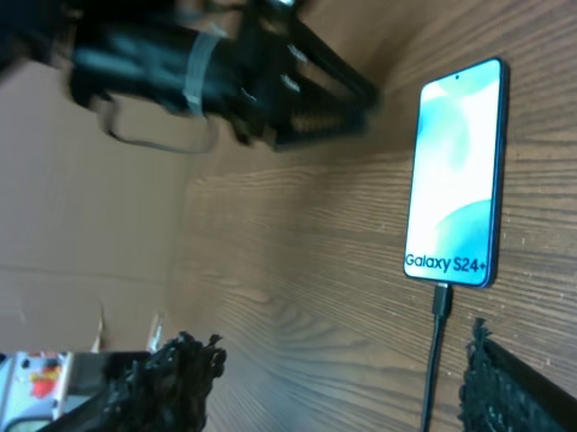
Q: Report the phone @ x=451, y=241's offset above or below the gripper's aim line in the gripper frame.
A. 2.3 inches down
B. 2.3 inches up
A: A. 2.3 inches down
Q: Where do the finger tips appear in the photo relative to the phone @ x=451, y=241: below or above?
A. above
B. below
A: B. below
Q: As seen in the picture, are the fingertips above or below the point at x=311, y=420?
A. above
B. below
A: A. above
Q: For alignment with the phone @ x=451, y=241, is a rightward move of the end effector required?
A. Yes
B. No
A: A. Yes
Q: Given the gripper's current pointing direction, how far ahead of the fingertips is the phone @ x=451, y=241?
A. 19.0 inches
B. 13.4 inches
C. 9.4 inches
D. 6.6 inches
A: D. 6.6 inches
